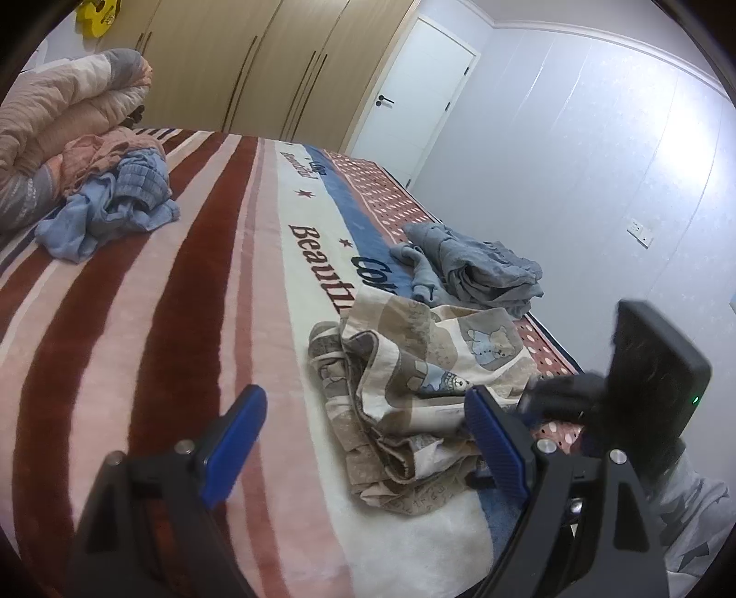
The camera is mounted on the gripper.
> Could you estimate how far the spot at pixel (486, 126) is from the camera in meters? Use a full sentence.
The picture puts the spot at pixel (486, 126) at a depth of 1.96 meters.
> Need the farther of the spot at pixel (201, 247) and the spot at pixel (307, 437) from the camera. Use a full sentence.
Of the pair the spot at pixel (201, 247) and the spot at pixel (307, 437), the one farther out is the spot at pixel (201, 247).
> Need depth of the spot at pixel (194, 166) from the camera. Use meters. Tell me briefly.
The depth of the spot at pixel (194, 166) is 0.55 meters.
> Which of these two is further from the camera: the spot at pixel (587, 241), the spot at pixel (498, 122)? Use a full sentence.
Of the spot at pixel (587, 241) and the spot at pixel (498, 122), the more distant from the viewpoint is the spot at pixel (498, 122).
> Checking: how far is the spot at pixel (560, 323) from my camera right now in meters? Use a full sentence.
Seen from the camera, the spot at pixel (560, 323) lies at a depth of 1.49 meters.
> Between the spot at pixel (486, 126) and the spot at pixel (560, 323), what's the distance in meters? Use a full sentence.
The straight-line distance between the spot at pixel (486, 126) and the spot at pixel (560, 323) is 1.80 meters.
